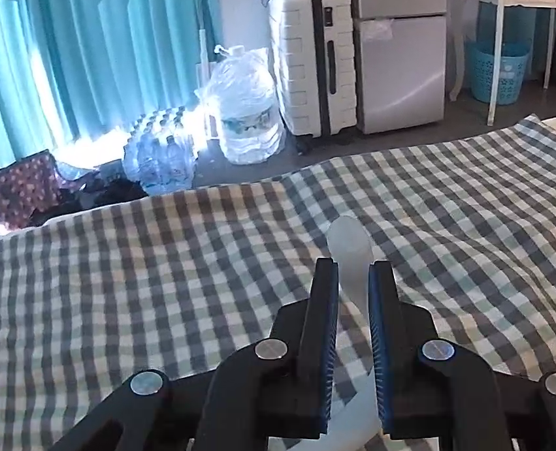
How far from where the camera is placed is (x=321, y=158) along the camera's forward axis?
1.537 metres

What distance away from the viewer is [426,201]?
0.289 meters

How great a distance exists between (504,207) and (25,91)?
6.105 feet

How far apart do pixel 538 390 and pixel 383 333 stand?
0.118ft

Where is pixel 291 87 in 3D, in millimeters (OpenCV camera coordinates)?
(42, -504, 1425)

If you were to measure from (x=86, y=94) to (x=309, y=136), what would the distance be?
1130 mm

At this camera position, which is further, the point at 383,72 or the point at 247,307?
the point at 383,72

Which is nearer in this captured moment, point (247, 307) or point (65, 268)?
point (247, 307)

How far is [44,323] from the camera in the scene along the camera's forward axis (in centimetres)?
25.6

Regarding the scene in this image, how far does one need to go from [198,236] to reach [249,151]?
1285mm

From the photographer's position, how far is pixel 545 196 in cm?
27.0

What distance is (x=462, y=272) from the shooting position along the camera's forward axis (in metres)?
0.235

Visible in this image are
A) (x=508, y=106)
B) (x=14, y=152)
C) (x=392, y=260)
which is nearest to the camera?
(x=392, y=260)

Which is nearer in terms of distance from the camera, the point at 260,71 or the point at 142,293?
the point at 142,293

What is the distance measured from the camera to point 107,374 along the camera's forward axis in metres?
0.225

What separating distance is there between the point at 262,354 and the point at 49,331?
24.2cm

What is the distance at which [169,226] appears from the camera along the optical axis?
1.020 feet

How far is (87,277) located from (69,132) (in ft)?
5.923

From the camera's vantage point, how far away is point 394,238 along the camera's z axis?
0.878 ft

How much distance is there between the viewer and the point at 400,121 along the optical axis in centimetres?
160.0

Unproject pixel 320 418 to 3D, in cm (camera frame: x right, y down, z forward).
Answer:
(0.6, 3.6, 6.9)

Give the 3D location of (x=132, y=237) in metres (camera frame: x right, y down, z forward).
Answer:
(-0.115, 0.012, 0.304)

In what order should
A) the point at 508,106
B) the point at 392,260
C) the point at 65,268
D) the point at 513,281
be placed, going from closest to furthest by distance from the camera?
1. the point at 513,281
2. the point at 392,260
3. the point at 65,268
4. the point at 508,106
